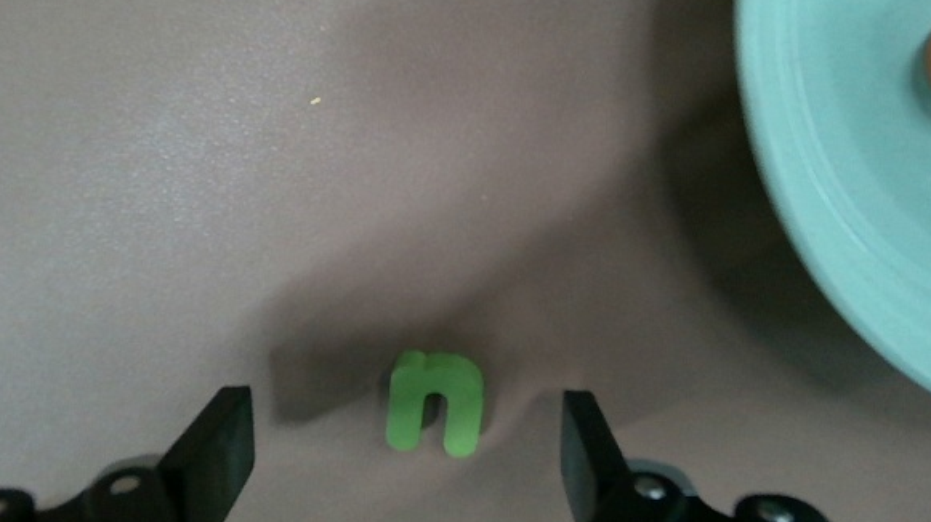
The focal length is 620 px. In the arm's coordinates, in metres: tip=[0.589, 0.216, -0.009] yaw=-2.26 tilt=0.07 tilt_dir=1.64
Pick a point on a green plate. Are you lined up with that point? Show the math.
Green plate: at (850, 120)
Where the gripper would land: (411, 412)
Error right in the picture ≈ 0.098 m
Error up in the picture ≈ 0.077 m
Picture right, in the arm's axes = (cos(yaw), sin(yaw)) = (cos(-2.26), sin(-2.26)) = (-0.636, -0.772)
Picture up, in the arm's axes = (-sin(yaw), cos(yaw)) = (0.772, -0.636)
Move = error right × picture right + error up × picture up = 0.098 × (-0.636, -0.772) + 0.077 × (0.772, -0.636) = (-0.003, -0.125) m
New position = tip + move = (0.589, 0.216) + (-0.003, -0.125) = (0.586, 0.091) m
Distance to move = √((-0.003)² + (-0.125)²) = 0.125 m
Lined up (within 0.02 m)? 0.125 ≥ 0.02, so no
